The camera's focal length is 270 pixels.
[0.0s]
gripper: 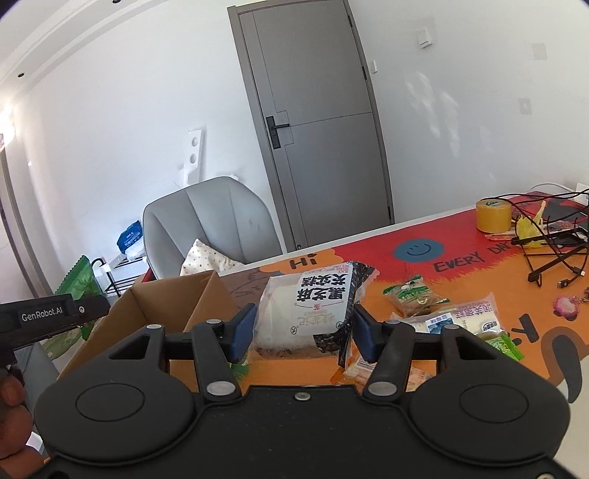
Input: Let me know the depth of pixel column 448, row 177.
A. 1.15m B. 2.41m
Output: A
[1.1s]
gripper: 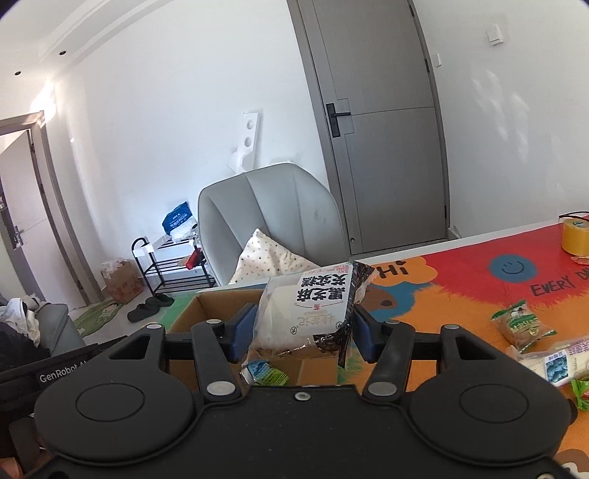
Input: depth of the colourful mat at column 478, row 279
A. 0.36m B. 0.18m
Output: A
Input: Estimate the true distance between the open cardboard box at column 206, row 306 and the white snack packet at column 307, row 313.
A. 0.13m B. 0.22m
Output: B
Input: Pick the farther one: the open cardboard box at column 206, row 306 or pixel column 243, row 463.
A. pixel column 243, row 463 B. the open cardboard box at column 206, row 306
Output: B
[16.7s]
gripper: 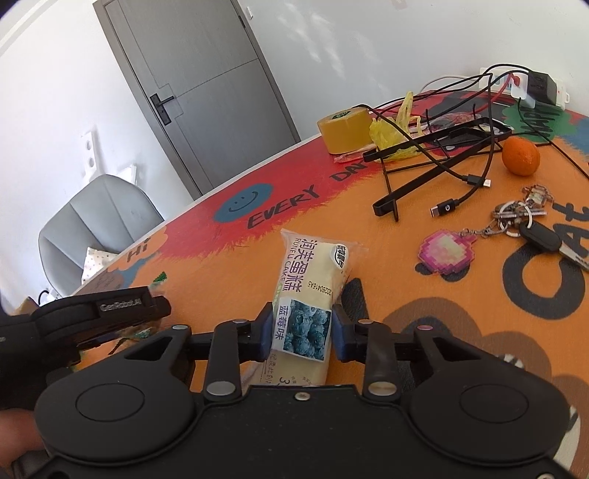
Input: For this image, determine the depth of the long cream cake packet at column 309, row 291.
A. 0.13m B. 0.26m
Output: A
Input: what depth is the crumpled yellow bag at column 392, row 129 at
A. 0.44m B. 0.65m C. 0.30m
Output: C
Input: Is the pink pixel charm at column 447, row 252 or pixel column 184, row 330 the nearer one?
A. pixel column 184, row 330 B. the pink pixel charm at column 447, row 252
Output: A
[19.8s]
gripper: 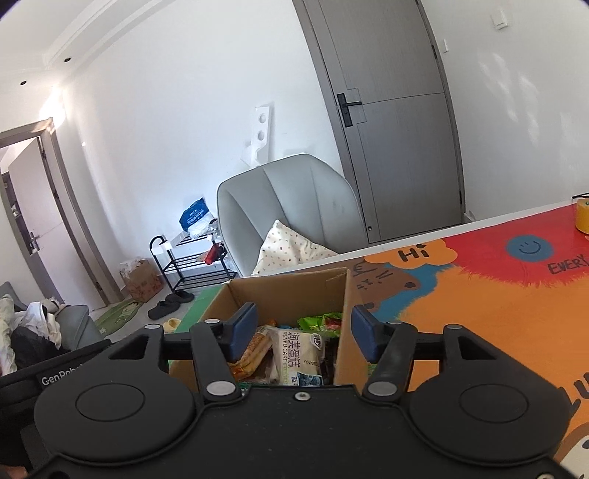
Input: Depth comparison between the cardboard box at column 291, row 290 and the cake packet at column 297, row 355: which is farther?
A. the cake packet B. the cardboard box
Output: B
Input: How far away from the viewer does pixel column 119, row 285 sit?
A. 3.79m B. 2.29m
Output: B
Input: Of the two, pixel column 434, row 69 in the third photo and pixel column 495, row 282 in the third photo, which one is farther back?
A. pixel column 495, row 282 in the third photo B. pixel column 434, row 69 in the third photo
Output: B
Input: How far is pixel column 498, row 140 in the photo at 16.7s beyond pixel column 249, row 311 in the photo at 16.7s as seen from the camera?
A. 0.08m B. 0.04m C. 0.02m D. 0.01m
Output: B
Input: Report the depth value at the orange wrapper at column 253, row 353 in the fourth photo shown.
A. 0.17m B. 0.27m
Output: B
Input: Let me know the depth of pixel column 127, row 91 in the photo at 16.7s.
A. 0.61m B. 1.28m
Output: B
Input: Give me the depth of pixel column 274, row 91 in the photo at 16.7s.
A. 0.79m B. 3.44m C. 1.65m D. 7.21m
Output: C
